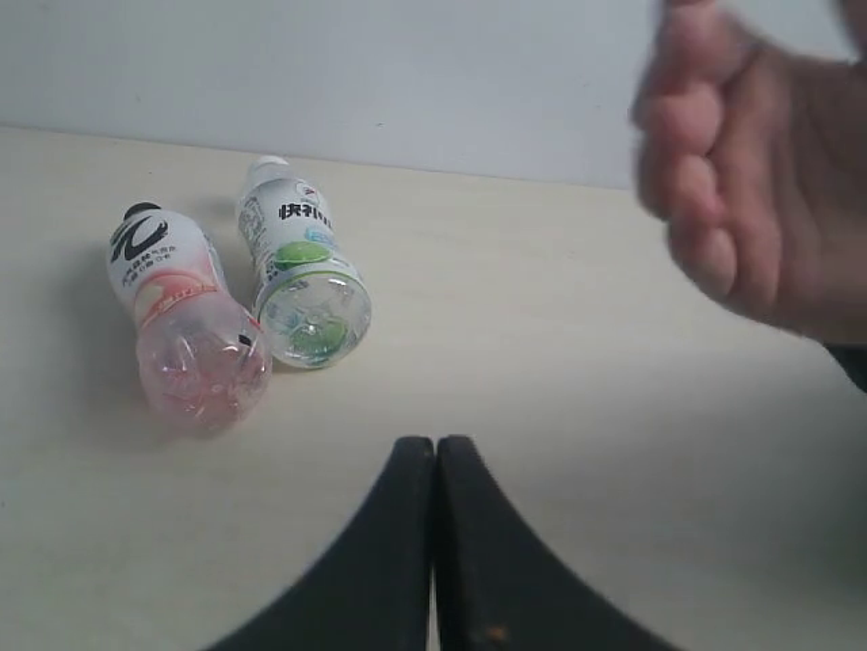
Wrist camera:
> Suppose a robot must pull the pink peach label at pixel x=176, y=288, not push it, so it ends up further off-centre in the image. Which side of the pink peach label at pixel x=176, y=288 should the gripper hold, right or left?
Left
> To centre the pink peach label at pixel x=176, y=288 in the photo, should the camera be panned left or right?
Left
> With pixel columns counted from the left edge, is the green lime label at pixel x=301, y=271's column minus the centre column positive or negative?
Negative
